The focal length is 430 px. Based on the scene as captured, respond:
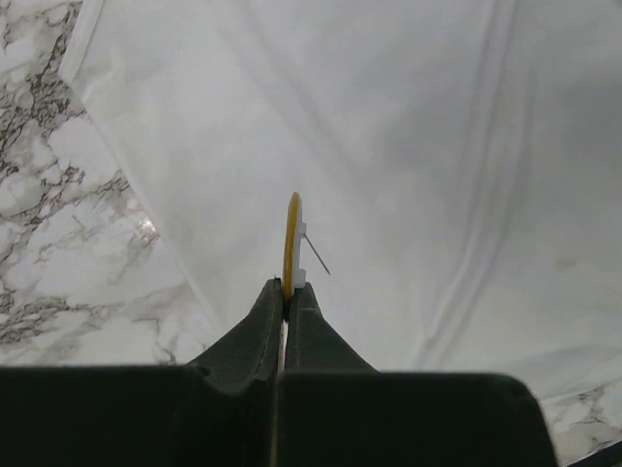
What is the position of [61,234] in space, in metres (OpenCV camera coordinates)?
(-0.159, 0.001, 0.272)

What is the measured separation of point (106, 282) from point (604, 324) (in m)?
0.318

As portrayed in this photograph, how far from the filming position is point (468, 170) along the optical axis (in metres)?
0.247

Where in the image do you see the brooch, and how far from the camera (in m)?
[291, 242], 0.129 m

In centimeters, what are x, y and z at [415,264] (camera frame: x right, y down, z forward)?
(6.3, 1.9, 26.3)

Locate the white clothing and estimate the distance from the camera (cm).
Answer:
[416,131], 24.4 cm

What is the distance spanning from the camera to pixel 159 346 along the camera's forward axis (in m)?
0.289

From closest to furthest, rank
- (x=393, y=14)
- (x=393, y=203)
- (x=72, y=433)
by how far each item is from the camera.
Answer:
(x=72, y=433)
(x=393, y=14)
(x=393, y=203)

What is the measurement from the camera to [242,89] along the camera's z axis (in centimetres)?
24.3

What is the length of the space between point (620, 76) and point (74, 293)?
13.75 inches

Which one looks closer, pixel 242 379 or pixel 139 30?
pixel 242 379

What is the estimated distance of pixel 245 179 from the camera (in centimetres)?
25.6

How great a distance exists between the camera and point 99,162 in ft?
0.847

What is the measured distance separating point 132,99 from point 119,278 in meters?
0.112

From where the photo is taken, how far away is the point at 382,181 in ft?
0.826

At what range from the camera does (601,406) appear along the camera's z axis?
0.935 feet

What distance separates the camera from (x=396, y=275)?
0.266 metres

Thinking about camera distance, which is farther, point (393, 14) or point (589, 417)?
point (589, 417)

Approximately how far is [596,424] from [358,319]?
7.05 inches
